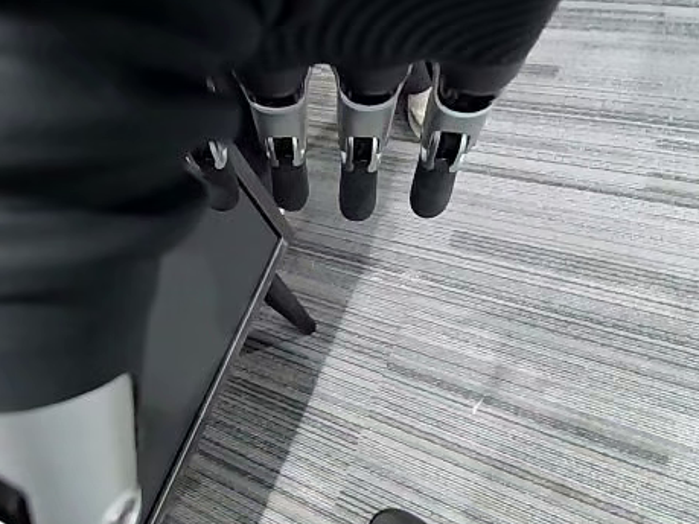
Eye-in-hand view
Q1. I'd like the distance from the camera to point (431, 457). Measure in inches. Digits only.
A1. 22.7

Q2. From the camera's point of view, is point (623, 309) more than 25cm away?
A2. Yes.

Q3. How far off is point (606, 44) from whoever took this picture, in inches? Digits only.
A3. 31.5

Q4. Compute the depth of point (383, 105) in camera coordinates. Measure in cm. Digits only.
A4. 13.8

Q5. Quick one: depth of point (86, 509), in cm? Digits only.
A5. 7.2

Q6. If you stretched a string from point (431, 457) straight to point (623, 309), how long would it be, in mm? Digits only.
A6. 299

